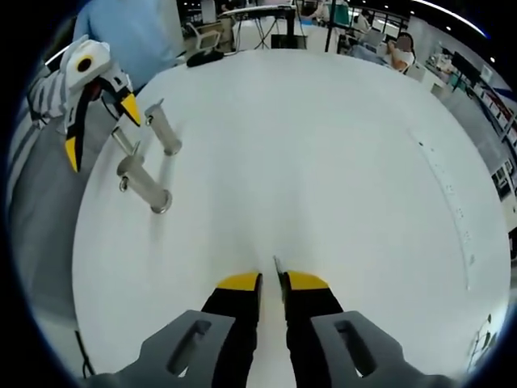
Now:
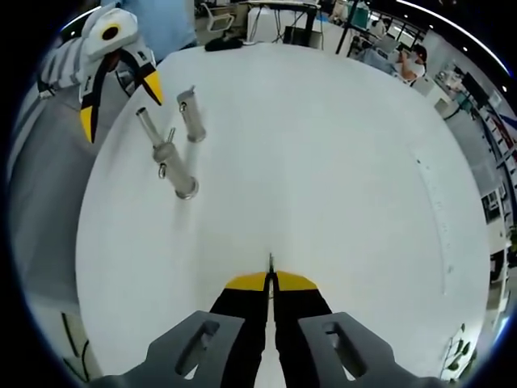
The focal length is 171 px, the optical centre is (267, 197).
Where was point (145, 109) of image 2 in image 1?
[118, 128]
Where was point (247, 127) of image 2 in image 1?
[223, 133]
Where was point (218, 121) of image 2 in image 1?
[195, 132]
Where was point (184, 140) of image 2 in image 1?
[161, 155]
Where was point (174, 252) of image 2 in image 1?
[149, 268]
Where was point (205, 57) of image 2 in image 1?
[187, 73]
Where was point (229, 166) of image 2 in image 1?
[203, 176]
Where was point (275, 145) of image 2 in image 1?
[251, 147]
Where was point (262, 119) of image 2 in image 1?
[239, 123]
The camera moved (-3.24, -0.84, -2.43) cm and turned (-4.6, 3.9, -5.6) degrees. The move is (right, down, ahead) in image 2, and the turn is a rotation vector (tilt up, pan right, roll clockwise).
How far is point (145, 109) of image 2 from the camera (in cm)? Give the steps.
Match in image 1: (118, 128)
Lens distortion: too large to triangulate
Depth by eye ≈ 13.2 cm
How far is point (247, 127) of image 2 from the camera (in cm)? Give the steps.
Match in image 1: (223, 133)
Lens distortion: small
Without the rotation = (223, 133) rotated by (4.6, -3.9, 5.6) degrees = (216, 111)
Disparity in x = 216 - 247 = -31 px
Pixels from centre = 216 - 267 = -51 px
Depth = (focal length * move right - pixels from centre * move ahead) / disparity = (171 * (-3.24) - (-51) * (-2.43)) / (-31) = (-554.04 - 123.93) / (-31) = -677.97 / (-31) = 21.9 cm
